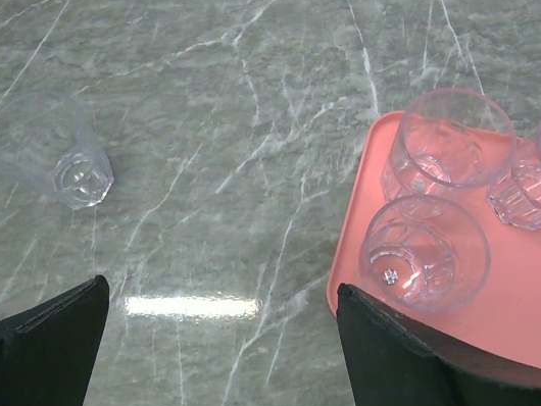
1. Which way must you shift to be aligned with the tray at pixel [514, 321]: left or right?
right
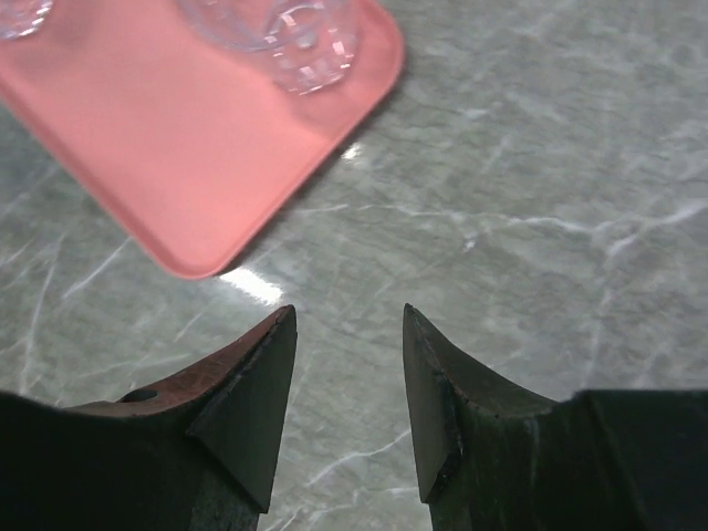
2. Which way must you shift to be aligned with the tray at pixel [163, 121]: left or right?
left
